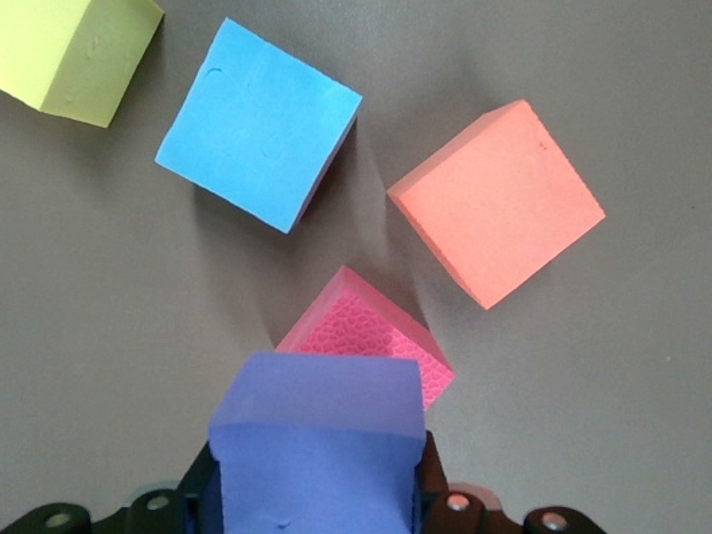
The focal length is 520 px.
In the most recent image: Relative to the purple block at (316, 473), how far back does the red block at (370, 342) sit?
approximately 8.1 centimeters
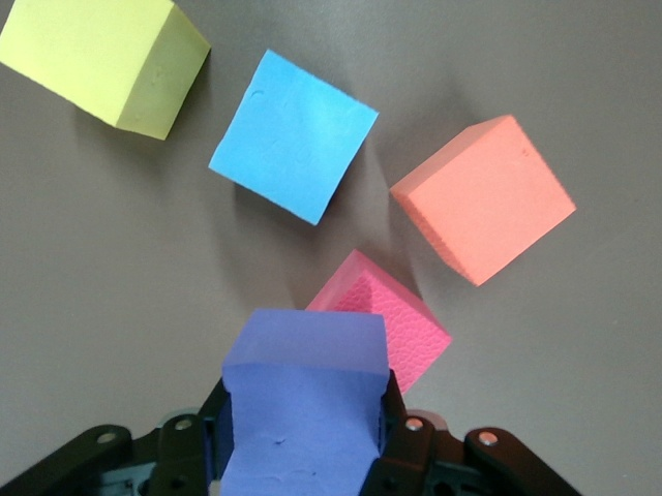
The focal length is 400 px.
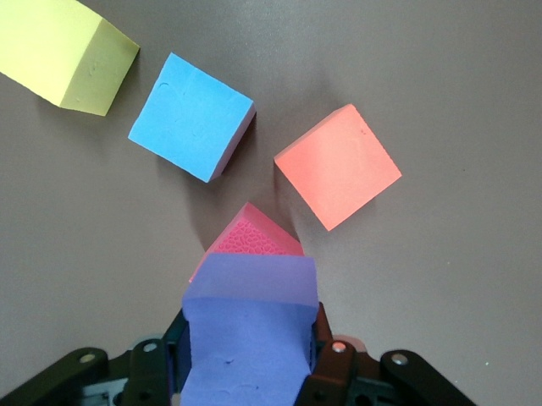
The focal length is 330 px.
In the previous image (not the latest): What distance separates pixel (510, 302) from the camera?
approximately 26.8 centimeters
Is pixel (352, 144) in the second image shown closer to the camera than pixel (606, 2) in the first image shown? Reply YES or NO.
YES
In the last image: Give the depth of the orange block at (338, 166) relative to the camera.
approximately 21.4 centimeters
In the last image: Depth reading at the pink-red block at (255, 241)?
approximately 22.1 centimeters
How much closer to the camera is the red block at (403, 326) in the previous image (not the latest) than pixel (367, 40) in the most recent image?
5.4 centimeters
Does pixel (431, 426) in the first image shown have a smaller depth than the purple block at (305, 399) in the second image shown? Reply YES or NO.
NO
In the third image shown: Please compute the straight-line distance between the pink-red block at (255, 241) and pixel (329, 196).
approximately 5.8 centimeters
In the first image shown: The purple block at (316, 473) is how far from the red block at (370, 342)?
approximately 8.6 centimeters
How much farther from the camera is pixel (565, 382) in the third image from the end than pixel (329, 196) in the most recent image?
6.7 centimeters
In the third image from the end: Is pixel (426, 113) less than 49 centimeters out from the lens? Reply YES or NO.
YES
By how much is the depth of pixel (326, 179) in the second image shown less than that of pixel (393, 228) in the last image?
9.2 centimeters
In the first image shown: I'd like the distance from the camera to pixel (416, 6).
approximately 25.3 centimeters
